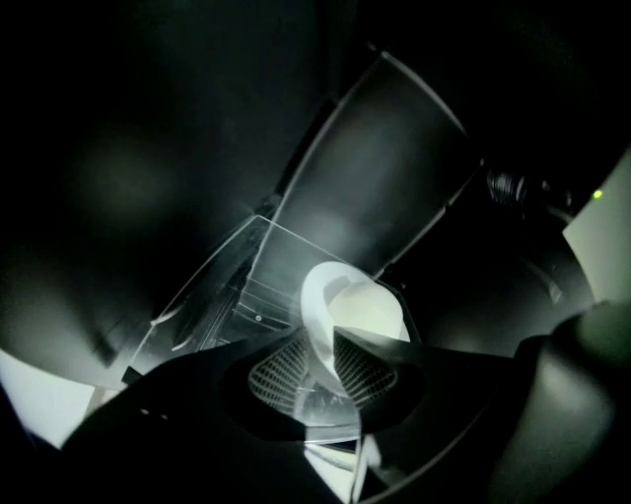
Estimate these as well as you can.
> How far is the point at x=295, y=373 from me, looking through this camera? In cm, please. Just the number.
8.7
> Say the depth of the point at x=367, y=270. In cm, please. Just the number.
35.2
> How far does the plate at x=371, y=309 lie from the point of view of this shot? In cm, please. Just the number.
12.7
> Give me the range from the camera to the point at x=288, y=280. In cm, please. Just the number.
36.7
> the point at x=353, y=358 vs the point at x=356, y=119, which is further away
point at x=356, y=119
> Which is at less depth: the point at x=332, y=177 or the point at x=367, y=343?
point at x=367, y=343
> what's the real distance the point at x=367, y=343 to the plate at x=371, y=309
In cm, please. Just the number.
5.4
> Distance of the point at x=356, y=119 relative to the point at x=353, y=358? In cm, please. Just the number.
29.7
